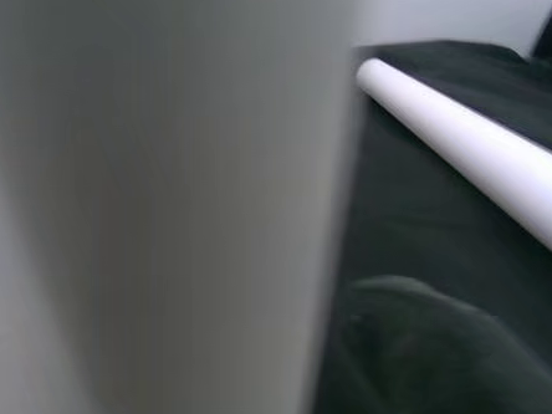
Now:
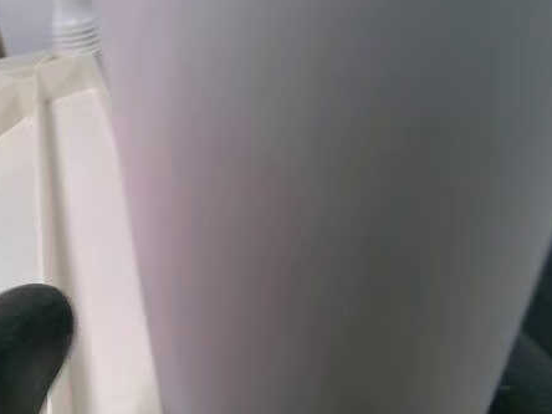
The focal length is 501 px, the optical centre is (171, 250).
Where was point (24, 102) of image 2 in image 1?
out of view
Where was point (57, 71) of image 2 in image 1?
out of view
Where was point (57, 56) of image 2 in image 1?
out of view
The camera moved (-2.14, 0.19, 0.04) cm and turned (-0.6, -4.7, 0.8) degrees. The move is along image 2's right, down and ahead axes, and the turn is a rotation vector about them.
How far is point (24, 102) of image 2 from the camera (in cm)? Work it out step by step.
Same point in image 1: out of view, so can't triangulate
Depth ~ 35.5 cm
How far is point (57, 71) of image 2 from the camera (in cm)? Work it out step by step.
Same point in image 1: out of view, so can't triangulate
Depth ~ 37.1 cm
